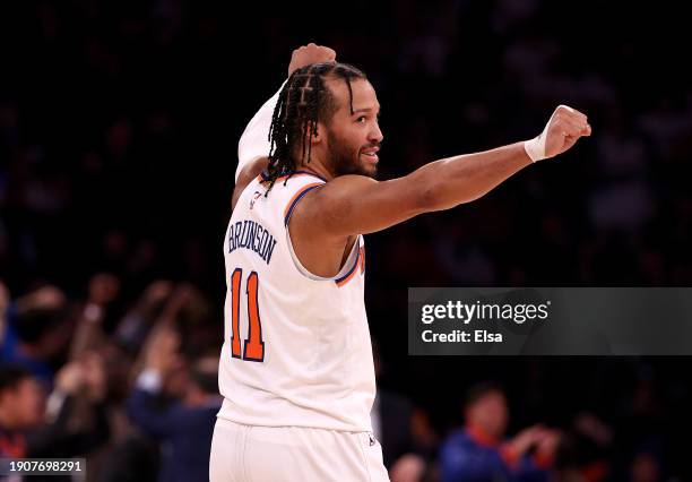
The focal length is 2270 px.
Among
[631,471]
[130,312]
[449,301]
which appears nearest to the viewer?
[449,301]

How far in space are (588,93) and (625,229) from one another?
5.20 feet

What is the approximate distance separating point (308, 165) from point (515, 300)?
224 inches

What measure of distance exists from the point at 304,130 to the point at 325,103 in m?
0.13

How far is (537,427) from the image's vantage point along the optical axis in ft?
53.4

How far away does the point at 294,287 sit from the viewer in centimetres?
693

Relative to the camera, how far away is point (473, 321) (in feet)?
41.2

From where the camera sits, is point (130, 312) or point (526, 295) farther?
point (130, 312)

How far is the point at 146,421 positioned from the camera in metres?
13.5

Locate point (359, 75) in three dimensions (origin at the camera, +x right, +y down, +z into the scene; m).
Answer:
(0.04, -0.53, 7.28)

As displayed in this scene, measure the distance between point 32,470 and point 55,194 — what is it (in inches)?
320

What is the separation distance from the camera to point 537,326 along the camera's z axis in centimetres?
1311

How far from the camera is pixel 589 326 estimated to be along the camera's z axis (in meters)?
13.9

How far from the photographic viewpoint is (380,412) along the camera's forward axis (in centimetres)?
1441

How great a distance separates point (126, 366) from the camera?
15.1 meters

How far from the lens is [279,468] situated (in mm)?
6781

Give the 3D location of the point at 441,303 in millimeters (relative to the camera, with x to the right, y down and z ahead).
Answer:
(539, 354, 12781)

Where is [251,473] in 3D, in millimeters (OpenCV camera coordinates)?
(-287, 705, 6883)

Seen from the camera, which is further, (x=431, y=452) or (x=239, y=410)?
(x=431, y=452)

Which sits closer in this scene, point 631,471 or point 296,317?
point 296,317

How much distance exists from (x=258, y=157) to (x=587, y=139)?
10384 mm

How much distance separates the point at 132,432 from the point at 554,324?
2.69 metres

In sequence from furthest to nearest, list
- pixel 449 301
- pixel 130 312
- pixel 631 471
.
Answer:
pixel 130 312 > pixel 631 471 > pixel 449 301
